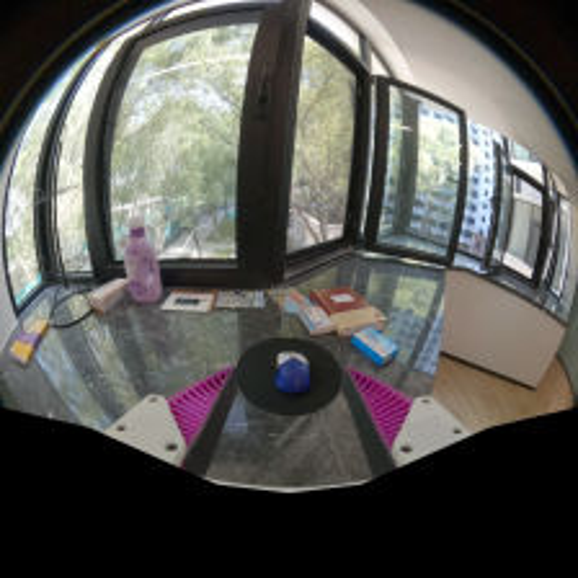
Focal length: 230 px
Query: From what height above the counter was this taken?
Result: approximately 35 centimeters
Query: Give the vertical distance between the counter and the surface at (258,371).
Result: approximately 0 centimeters
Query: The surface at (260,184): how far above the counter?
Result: approximately 35 centimeters
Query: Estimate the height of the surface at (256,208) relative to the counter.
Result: approximately 27 centimeters
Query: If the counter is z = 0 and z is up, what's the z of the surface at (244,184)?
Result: approximately 35 centimeters
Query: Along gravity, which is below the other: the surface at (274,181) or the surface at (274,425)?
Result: the surface at (274,425)
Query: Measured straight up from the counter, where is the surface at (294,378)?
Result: approximately 4 centimeters
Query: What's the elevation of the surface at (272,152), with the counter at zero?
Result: approximately 45 centimeters
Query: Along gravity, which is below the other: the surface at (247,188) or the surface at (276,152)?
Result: the surface at (247,188)
